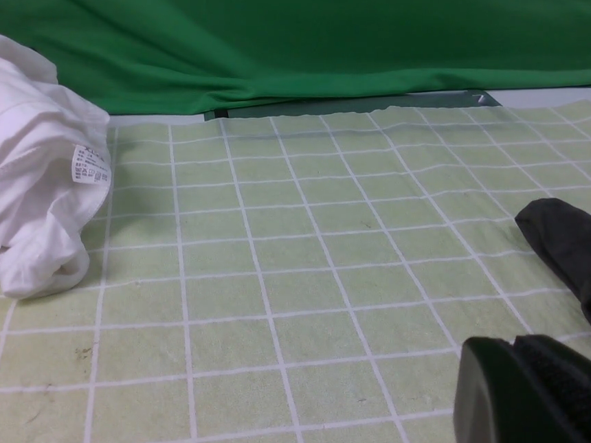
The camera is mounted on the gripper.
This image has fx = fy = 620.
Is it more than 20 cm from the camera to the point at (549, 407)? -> no
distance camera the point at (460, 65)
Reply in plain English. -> The image puts the point at (460, 65) at a depth of 65.4 cm.
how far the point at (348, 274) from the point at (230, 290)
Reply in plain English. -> Straight-line distance, the point at (348, 274) to the point at (230, 290): 7.5 cm.
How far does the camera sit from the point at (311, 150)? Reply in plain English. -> The estimated depth of the point at (311, 150) from the camera is 53.6 cm.
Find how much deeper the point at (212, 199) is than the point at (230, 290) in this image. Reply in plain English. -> Depth-wise, the point at (212, 199) exceeds the point at (230, 290) by 9.0 cm.
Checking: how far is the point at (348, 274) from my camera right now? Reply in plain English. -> The scene depth at the point at (348, 274) is 38.9 cm.
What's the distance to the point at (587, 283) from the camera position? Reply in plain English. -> The distance between the lens and the point at (587, 283) is 36.5 cm.
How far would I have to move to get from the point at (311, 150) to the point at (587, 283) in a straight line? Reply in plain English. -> Going straight from the point at (311, 150) to the point at (587, 283) covers 24.9 cm.
